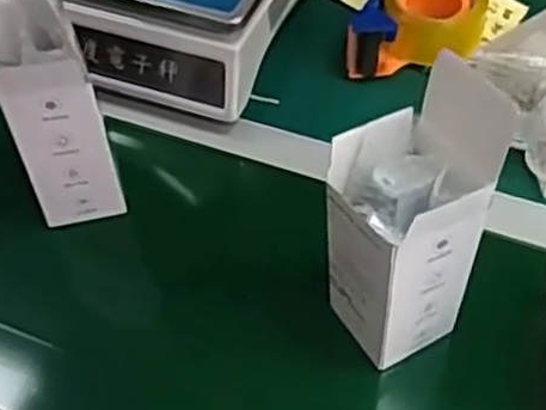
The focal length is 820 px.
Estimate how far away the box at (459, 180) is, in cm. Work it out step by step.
Endpoints: (465, 60), (373, 362)
True size ≈ 21.9 cm
Size in the image = √((465 - 373)² + (362 - 60)²) = 316 px
Depth = focal length × true size / size in the image = 820 × 21.9 / 316 = 56.8 cm
